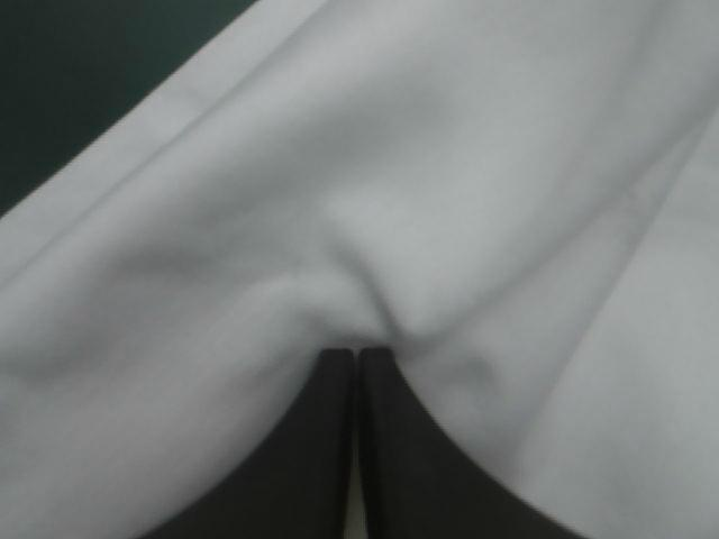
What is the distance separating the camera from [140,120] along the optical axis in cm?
11.0

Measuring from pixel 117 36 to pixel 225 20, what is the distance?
21 mm

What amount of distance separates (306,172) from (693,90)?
9.0cm

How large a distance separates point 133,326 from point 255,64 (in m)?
0.057

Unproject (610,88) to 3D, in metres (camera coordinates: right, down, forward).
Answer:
(0.056, -0.034, 0.123)

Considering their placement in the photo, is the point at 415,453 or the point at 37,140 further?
the point at 37,140

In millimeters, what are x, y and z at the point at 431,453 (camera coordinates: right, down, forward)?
(11, 29, 77)

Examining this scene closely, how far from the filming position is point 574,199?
122 millimetres

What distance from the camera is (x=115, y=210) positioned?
101mm

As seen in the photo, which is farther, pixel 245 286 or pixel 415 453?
pixel 245 286

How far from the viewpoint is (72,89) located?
0.107 metres

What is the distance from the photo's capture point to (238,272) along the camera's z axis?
112mm

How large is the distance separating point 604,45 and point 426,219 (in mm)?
56

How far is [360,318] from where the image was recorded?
4.54 inches

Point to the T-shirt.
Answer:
[371,225]

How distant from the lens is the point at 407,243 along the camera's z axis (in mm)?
114

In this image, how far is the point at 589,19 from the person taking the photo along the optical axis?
4.78 inches
